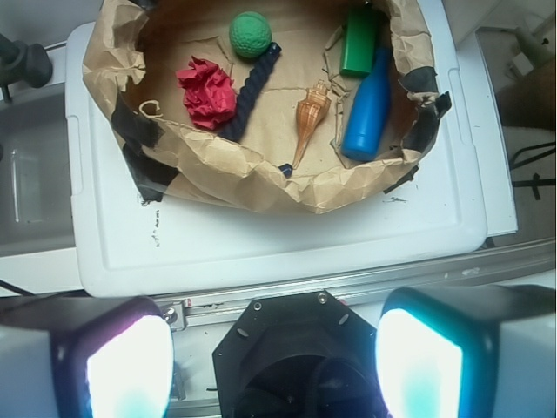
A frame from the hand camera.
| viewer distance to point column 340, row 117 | 11.0 in |
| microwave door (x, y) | can't see any microwave door |
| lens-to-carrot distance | no carrot in this image |
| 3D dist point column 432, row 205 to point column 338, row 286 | 4.8 in |
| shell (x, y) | column 311, row 117 |
